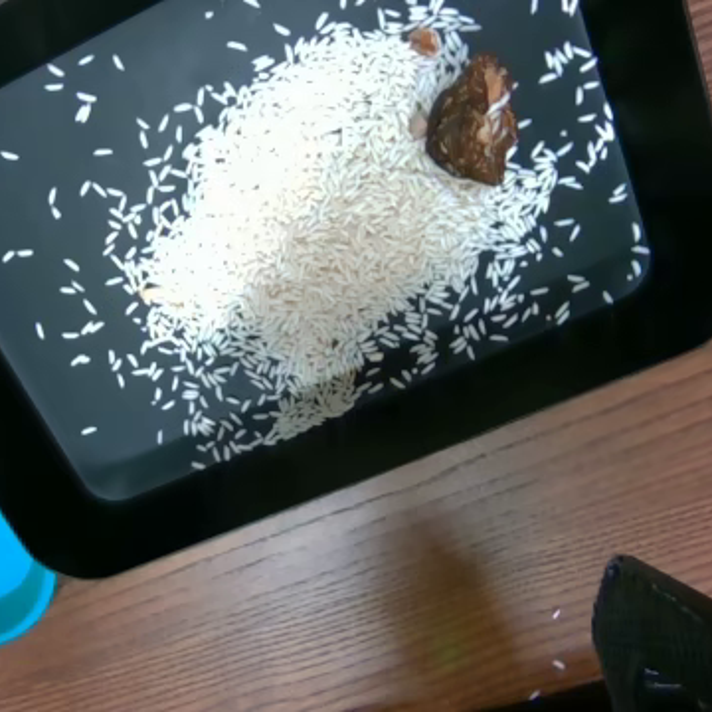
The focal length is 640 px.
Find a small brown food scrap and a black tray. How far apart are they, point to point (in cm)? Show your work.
Small brown food scrap: pixel (473, 129), depth ≈ 20.4 cm
Black tray: pixel (86, 533), depth ≈ 26.3 cm
Offset in the image plane ≈ 20.3 cm
Depth offset = 26.3 − 20.4 = 5.9 cm
Distance = √(offset in the image plane² + depth offset²) = √(20.3² + 5.9²) = 21.1 cm
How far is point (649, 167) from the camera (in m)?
0.22
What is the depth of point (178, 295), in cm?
24.8
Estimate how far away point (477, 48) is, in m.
0.22
